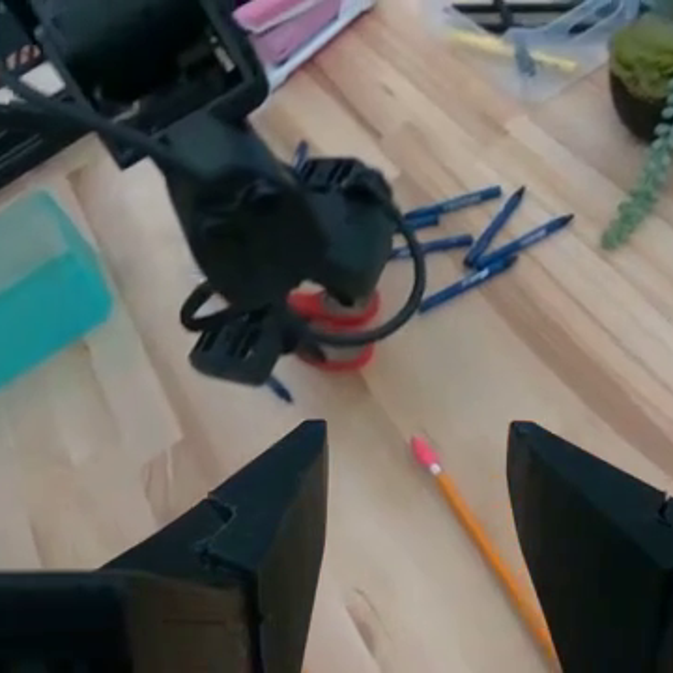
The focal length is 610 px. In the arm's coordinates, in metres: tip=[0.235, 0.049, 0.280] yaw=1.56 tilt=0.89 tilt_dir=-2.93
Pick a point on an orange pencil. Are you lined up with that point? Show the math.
Orange pencil: pixel (419, 445)
Going straight down, the gripper lands at: (516, 603)
Gap right in the picture ~ -0.054 m
Gap up in the picture ~ 0.100 m
Picture right, in the arm's axes = (cos(yaw), sin(yaw)) = (cos(1.56), sin(1.56)) = (0.011, 1.000)
Picture up, in the arm's axes = (-sin(yaw), cos(yaw)) = (-1.000, 0.011)
Move = gap right * picture right + gap up * picture up = -0.054 * (0.011, 1.000) + 0.100 * (-1.000, 0.011) = (-0.101, -0.053) m
New position = tip + move = (0.235, 0.049) + (-0.101, -0.053) = (0.134, -0.004) m
Distance to move = sqrt((-0.101)**2 + (-0.053)**2) = 0.114 m
Lined up (within 0.02 m)? 0.114 >= 0.02, so no
